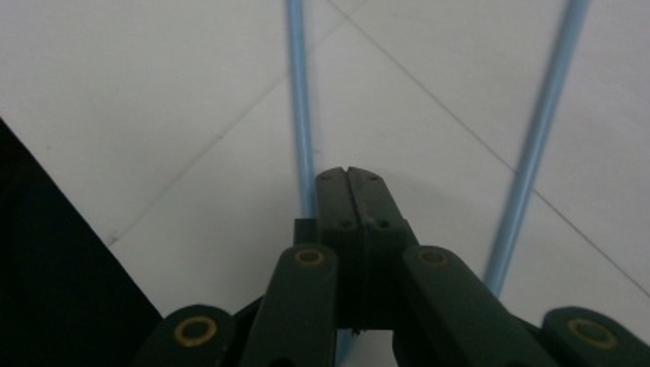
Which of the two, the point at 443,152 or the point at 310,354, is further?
the point at 443,152

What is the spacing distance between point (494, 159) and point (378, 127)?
0.04 meters

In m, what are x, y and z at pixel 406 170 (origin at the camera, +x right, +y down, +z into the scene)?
(0.025, -0.004, 0.114)

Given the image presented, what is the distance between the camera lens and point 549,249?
0.357ft

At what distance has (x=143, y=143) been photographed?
0.12 m

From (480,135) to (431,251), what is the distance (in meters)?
0.06

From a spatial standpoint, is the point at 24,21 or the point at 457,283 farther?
the point at 24,21

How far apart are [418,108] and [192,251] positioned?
0.08 metres

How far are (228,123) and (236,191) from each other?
0.02m

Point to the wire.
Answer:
(297, 90)

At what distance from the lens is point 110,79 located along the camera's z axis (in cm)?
12.2

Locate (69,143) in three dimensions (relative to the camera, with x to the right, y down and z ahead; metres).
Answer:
(-0.086, -0.013, 0.120)

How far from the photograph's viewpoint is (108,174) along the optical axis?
0.391 ft

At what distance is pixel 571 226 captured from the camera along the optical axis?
0.11 m

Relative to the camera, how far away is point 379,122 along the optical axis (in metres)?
0.12

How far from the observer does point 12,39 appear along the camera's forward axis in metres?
0.12

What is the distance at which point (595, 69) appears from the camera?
114 millimetres

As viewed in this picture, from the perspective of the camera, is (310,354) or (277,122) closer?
(310,354)
